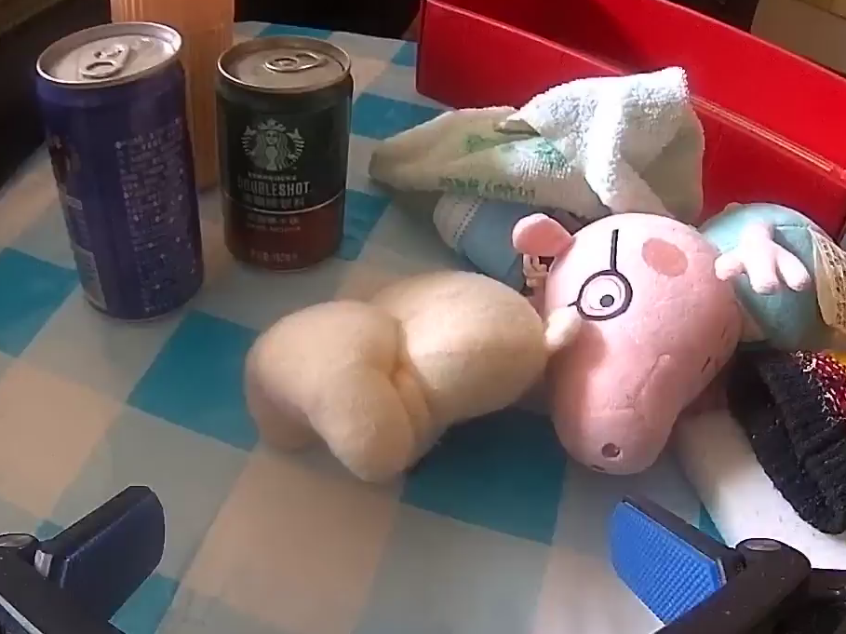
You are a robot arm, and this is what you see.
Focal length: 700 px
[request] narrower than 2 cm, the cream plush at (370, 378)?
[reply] No.
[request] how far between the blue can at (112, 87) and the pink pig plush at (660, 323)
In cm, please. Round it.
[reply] 19 cm.
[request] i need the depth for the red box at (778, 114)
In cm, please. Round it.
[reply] 42 cm.
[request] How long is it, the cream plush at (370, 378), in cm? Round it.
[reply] 10 cm.
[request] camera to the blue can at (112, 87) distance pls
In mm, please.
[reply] 197 mm.
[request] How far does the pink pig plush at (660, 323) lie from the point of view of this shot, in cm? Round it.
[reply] 21 cm.
